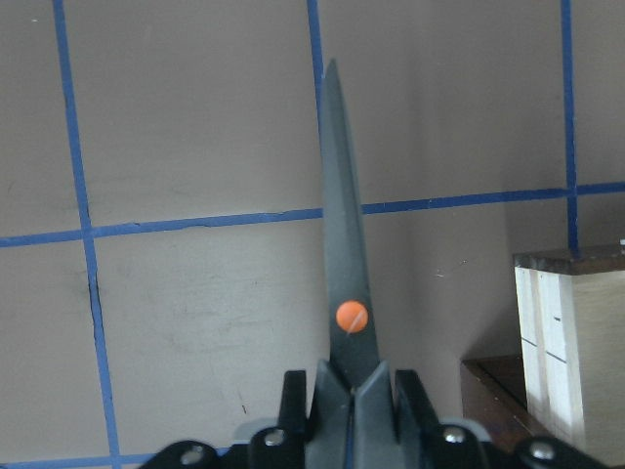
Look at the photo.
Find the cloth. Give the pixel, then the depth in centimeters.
I can't spot any cloth.

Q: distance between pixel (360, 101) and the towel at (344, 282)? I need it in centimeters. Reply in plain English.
I can't tell, because I don't see any towel.

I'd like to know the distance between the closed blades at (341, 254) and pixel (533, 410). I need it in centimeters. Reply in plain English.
The distance of the closed blades at (341, 254) from pixel (533, 410) is about 28.4 centimeters.

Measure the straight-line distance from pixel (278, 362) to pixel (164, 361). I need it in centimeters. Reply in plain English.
The direct distance between pixel (278, 362) and pixel (164, 361) works out to 11.7 centimeters.

